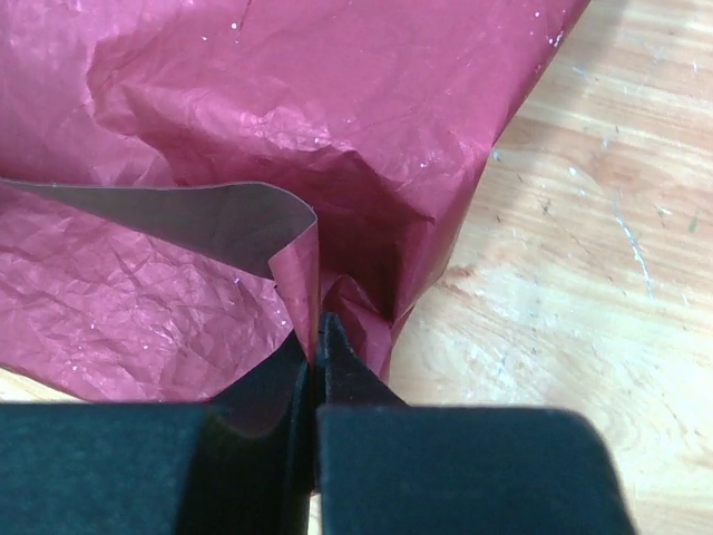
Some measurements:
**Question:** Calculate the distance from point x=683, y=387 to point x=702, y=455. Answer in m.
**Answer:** 0.024

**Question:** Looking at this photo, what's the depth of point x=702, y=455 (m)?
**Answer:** 0.172

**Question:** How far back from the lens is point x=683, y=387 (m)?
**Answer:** 0.174

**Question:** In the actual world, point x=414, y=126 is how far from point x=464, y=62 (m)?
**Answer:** 0.030

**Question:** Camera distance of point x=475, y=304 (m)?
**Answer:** 0.186

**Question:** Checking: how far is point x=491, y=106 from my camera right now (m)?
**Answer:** 0.170

